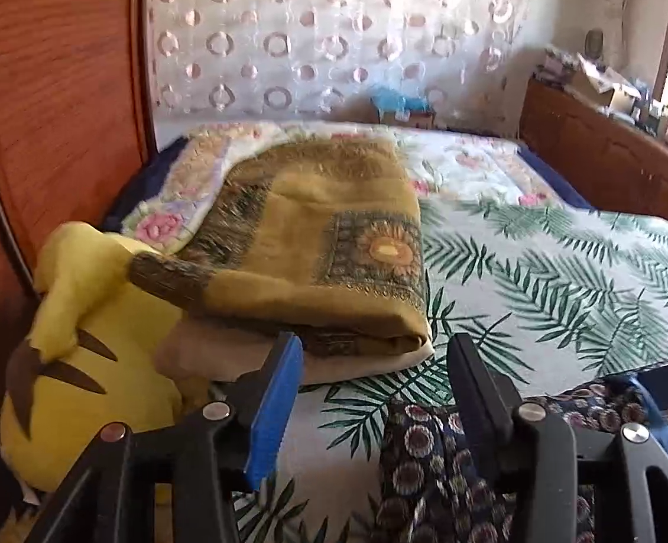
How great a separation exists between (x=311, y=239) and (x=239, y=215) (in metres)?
0.065

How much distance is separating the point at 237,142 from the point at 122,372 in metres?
0.939

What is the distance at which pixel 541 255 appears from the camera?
1.090 ft

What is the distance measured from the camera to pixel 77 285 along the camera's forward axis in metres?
0.350

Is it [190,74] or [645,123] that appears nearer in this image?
[645,123]

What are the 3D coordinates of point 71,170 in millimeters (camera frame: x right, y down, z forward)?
(-616, -220, 661)

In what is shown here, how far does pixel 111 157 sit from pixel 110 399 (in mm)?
800

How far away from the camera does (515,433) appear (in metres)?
0.068

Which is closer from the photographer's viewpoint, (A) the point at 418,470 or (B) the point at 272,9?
(A) the point at 418,470

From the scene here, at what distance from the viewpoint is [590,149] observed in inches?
56.95

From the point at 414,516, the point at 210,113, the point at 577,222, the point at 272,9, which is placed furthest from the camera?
the point at 210,113

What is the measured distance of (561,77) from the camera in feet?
5.195

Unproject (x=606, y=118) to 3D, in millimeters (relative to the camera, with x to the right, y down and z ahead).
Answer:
(1301, -741, 1293)

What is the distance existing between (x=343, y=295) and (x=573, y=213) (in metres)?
0.376

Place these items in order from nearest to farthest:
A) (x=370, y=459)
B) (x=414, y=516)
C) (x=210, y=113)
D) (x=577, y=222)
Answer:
(x=414, y=516) < (x=370, y=459) < (x=577, y=222) < (x=210, y=113)

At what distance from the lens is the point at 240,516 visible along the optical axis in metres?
0.160

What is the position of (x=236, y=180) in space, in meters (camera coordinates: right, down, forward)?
(-0.089, -0.081, 0.317)

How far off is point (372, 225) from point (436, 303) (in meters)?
0.080

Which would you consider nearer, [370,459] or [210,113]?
[370,459]

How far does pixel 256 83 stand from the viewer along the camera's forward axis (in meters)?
1.802

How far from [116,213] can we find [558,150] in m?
2.089

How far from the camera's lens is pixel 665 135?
1.105m

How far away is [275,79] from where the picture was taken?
180.1 centimetres
